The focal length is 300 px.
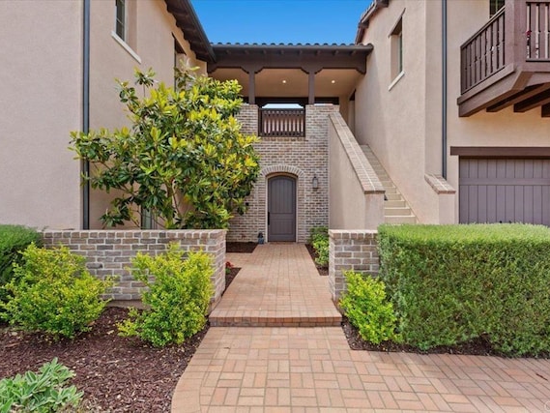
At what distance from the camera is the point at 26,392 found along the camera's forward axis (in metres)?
2.26

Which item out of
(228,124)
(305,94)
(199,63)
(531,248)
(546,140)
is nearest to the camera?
(531,248)

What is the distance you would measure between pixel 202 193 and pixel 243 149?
1.28 m

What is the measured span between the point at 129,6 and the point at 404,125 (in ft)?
21.3

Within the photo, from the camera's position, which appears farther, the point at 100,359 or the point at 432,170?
the point at 432,170

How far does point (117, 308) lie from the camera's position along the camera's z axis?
4210 millimetres

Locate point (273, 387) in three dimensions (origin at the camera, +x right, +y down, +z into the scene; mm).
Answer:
(-14, 1580, 2653)

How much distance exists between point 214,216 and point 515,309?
4.38 meters

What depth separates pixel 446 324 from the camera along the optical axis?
317 centimetres

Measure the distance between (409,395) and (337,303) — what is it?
4.85 feet

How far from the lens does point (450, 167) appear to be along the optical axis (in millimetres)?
6384

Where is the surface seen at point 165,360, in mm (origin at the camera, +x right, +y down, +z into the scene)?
(-1089, 1538, 3075)

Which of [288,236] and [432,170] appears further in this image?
[288,236]

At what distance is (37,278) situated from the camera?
11.2 ft

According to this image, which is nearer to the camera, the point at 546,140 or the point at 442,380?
the point at 442,380

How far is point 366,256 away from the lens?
12.6 feet

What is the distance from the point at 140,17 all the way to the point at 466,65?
22.3ft

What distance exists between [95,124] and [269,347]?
4.33 metres

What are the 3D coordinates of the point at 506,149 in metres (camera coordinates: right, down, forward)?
(5.01, -1.23, 6.37)

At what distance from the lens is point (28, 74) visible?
4.65 metres

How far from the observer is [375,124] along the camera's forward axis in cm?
954

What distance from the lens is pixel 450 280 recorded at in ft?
10.2

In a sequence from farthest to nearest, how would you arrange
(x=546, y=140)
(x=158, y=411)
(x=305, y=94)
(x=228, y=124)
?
(x=305, y=94), (x=546, y=140), (x=228, y=124), (x=158, y=411)
